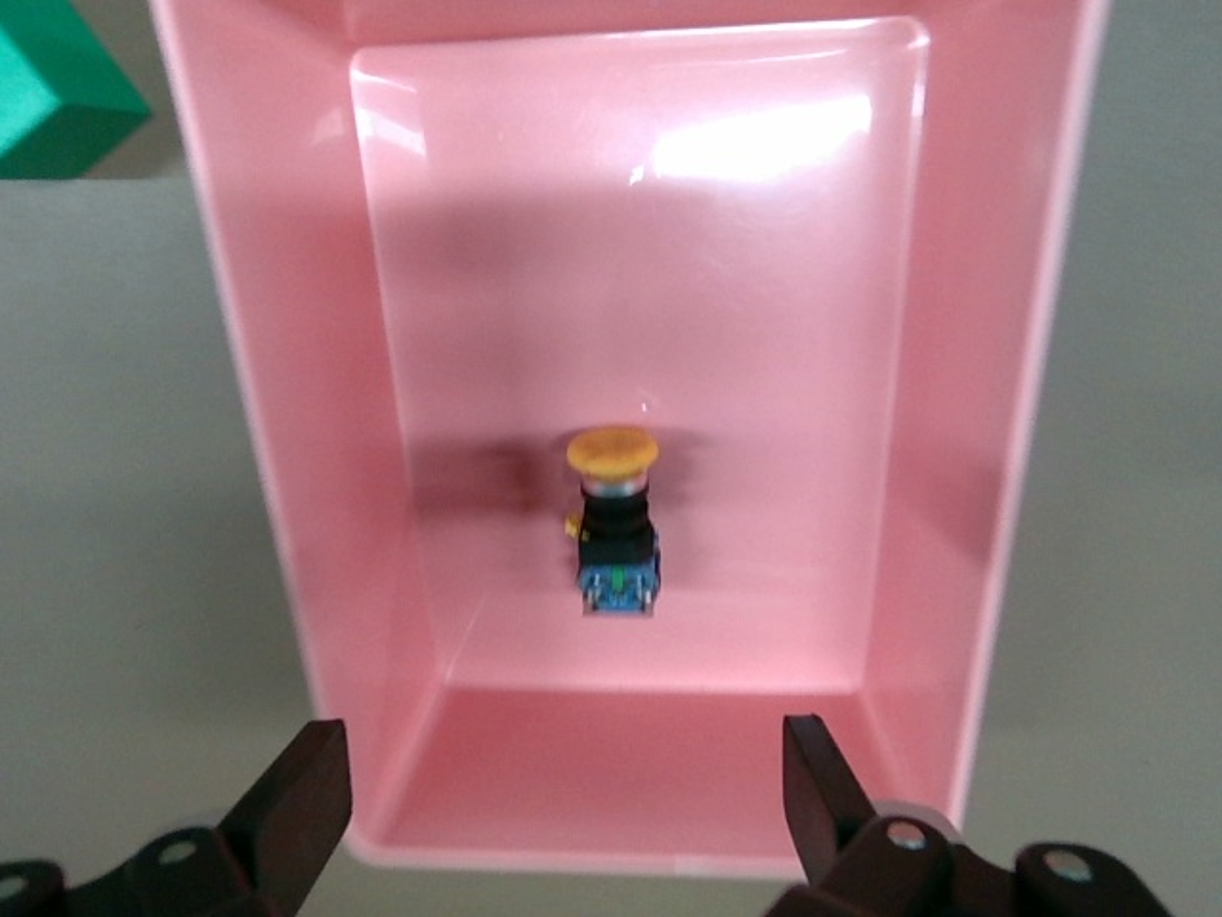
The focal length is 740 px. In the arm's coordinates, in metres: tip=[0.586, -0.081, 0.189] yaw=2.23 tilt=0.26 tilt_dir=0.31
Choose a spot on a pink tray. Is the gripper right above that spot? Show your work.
Pink tray: at (757, 230)
Spot straight below the gripper: (617, 480)
Offset right in the picture ≈ 0.054 m
Offset up in the picture ≈ 0.095 m
Picture right, in the arm's axes = (cos(yaw), sin(yaw)) = (cos(2.23), sin(2.23)) = (-0.612, 0.790)
Picture up, in the arm's axes = (-sin(yaw), cos(yaw)) = (-0.790, -0.612)
Move = offset right × picture right + offset up × picture up = 0.054 × (-0.612, 0.790) + 0.095 × (-0.790, -0.612) = (-0.108, -0.015) m
New position = tip + move = (0.586, -0.081) + (-0.108, -0.015) = (0.478, -0.096) m
Distance to move = √((-0.108)² + (-0.015)²) = 0.109 m
Lined up (within 0.02 m)? 0.109 ≥ 0.02, so no
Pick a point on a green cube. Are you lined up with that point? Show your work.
Green cube: at (69, 106)
Spot straight below the gripper: (617, 480)
Offset right in the picture ≈ -0.193 m
Offset up in the picture ≈ 0.142 m
Picture right, in the arm's axes = (cos(yaw), sin(yaw)) = (cos(2.23), sin(2.23)) = (-0.612, 0.790)
Picture up, in the arm's axes = (-sin(yaw), cos(yaw)) = (-0.790, -0.612)
Move = offset right × picture right + offset up × picture up = -0.193 × (-0.612, 0.790) + 0.142 × (-0.790, -0.612) = (0.006, -0.239) m
New position = tip + move = (0.586, -0.081) + (0.006, -0.239) = (0.592, -0.320) m
Distance to move = √(0.006² + (-0.239)²) = 0.239 m
Lined up (within 0.02 m)? 0.239 ≥ 0.02, so no
